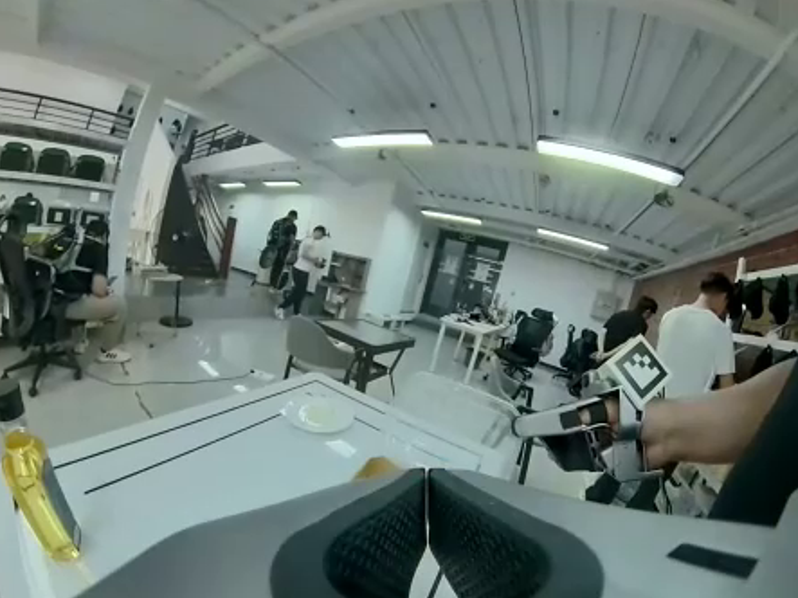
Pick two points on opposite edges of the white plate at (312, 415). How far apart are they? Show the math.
True size ≈ 15.9 cm
Edges: (283, 415), (353, 415)
Apparent size = 353 - 283 = 70 px
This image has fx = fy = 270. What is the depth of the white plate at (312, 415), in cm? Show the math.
Depth = focal length * true size / apparent size = 270 * 15.9 / 70 = 61.3 cm
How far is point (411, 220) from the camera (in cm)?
534.8
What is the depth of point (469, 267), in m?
5.287
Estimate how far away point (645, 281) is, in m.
4.787
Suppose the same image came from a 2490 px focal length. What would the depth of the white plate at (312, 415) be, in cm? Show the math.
Depth = focal length * true size / apparent size = 2490 * 15.9 / 70 = 565.6 cm
